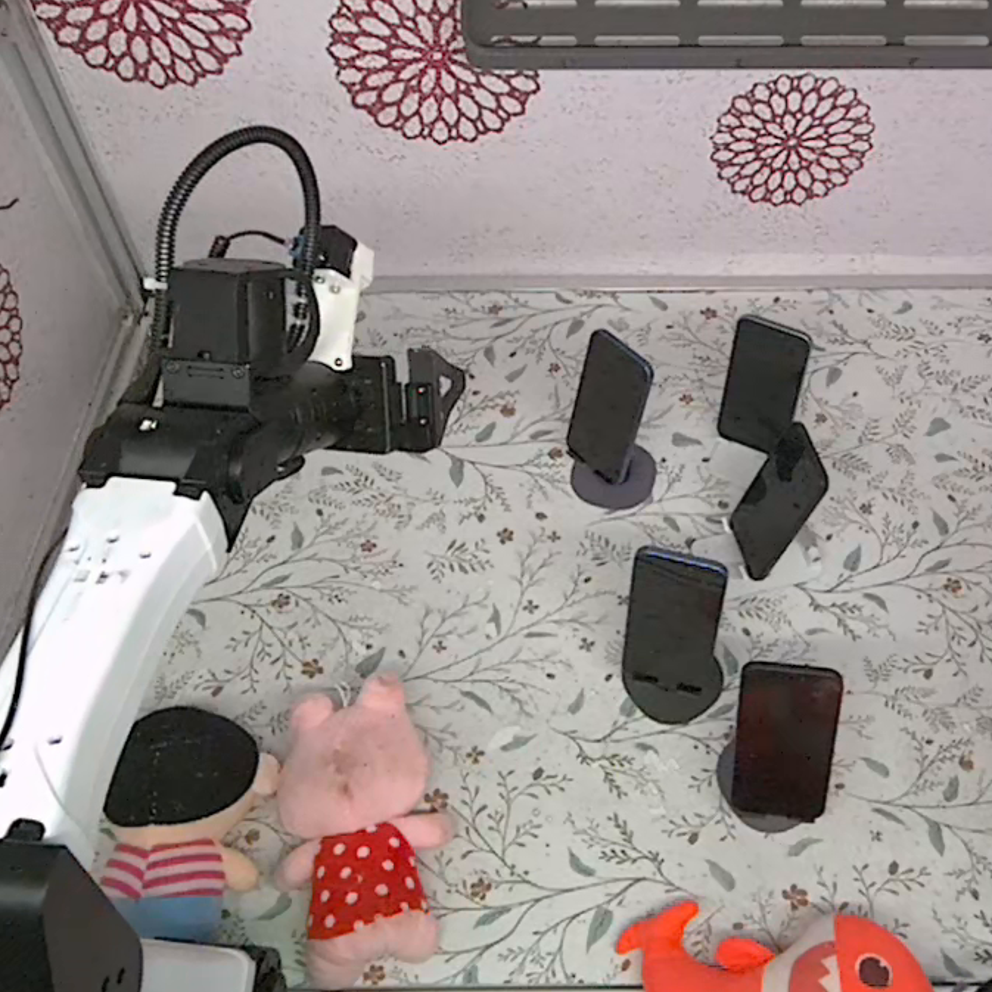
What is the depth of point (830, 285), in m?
1.258
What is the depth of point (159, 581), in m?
0.509
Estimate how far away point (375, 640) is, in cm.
96.7
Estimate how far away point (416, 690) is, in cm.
94.0
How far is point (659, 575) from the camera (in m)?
0.820
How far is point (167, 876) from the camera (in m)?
0.772
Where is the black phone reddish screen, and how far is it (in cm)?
(787, 728), 78.8 cm
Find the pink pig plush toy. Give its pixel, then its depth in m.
(354, 761), 0.817 m
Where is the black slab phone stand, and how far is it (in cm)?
(666, 674), 88.9 cm
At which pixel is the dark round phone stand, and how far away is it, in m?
(771, 823), 0.846 m
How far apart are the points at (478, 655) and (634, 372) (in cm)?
28.2
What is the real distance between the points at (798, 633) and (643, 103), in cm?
54.0
